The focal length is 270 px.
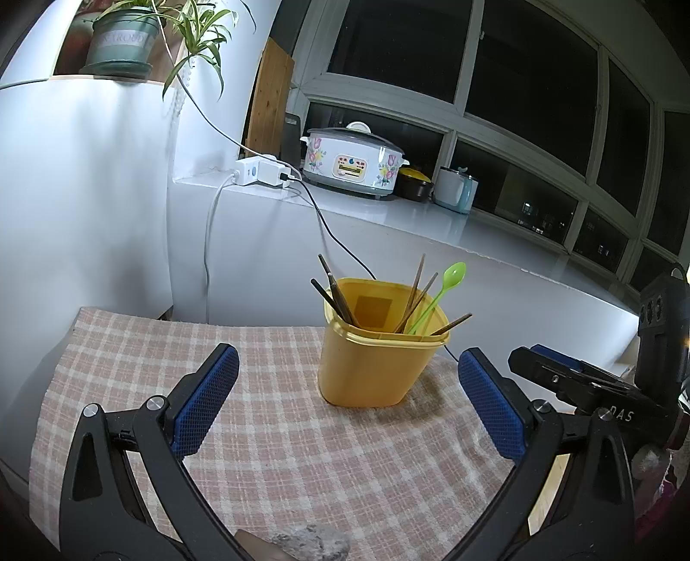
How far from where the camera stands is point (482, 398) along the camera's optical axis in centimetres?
8.5

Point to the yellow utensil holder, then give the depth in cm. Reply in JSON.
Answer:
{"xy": [374, 367], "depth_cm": 26.9}

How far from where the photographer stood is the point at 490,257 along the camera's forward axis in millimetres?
443

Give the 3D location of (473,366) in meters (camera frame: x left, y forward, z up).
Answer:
(-0.054, 0.097, -0.040)

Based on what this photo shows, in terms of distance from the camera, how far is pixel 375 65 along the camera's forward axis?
90.1 cm

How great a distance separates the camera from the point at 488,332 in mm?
504

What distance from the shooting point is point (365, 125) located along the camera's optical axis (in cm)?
65.3

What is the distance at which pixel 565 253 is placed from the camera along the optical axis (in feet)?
3.540

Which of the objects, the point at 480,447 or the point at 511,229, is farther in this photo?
the point at 511,229

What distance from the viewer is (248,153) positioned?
0.699m

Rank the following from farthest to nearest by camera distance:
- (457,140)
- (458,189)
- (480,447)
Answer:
(457,140) > (458,189) > (480,447)

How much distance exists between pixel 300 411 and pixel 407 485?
0.160m

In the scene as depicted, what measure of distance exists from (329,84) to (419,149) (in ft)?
1.630

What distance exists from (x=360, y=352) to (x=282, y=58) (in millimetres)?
934

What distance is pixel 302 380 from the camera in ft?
1.108

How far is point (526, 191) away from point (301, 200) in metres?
1.188

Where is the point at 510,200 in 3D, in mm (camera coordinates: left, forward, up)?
(-818, 1097, 351)

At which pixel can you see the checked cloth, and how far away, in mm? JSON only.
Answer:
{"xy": [302, 466], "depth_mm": 225}

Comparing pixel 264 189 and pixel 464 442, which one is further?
pixel 264 189
